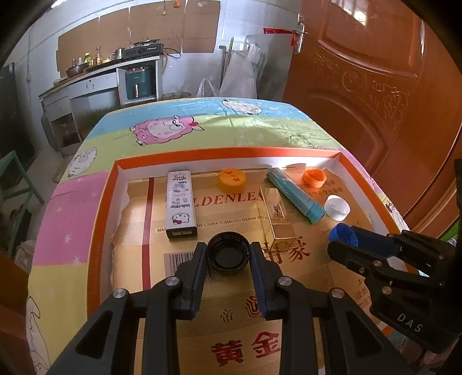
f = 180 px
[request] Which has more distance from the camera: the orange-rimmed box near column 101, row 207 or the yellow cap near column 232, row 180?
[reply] yellow cap
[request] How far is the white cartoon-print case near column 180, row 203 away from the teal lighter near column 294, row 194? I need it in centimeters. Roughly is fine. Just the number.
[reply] 11
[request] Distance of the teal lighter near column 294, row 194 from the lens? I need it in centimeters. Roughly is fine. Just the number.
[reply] 17
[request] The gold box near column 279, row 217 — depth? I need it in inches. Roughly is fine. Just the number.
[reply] 5
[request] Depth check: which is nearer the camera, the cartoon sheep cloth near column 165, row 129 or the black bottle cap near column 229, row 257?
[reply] black bottle cap
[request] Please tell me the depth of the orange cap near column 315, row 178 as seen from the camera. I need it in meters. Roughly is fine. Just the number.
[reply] 0.21
